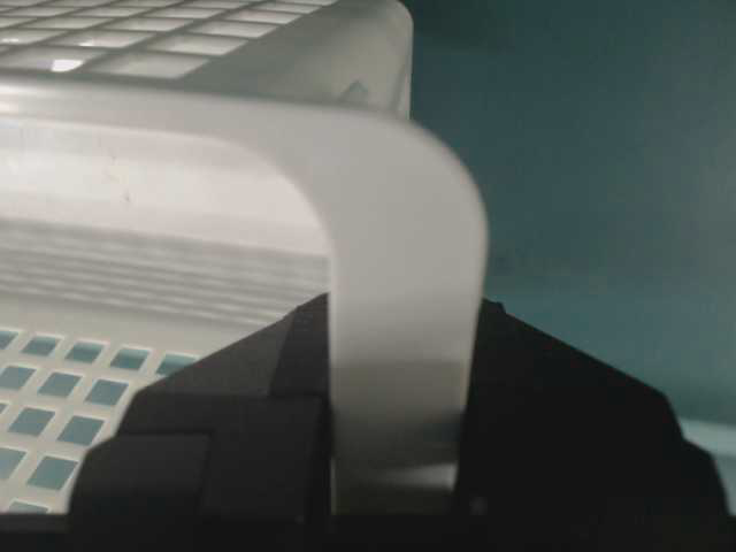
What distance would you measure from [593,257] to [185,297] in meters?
0.13

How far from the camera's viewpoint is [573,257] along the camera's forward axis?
0.23 meters

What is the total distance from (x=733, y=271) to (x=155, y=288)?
7.05 inches

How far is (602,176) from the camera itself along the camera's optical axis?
216mm

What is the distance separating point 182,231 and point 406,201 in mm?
158

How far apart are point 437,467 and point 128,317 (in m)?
0.17

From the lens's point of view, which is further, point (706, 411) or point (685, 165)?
point (706, 411)

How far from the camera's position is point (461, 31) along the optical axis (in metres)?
0.20

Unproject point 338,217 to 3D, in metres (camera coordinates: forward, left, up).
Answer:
(0.085, 0.003, 0.008)

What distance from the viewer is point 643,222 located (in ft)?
0.72

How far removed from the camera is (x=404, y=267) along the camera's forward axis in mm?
87

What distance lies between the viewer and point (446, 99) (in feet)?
0.70

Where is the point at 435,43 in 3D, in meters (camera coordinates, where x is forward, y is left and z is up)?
(0.204, -0.020, 0.067)

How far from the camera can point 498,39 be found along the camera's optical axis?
0.20m

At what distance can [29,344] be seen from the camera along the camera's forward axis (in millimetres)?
242

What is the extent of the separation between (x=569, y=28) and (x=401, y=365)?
139 millimetres

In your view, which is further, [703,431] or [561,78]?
[703,431]

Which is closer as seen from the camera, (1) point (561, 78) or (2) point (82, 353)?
(1) point (561, 78)

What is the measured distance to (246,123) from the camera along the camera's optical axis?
0.263 ft

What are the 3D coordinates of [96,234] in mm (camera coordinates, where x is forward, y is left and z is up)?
(235, 84, 17)
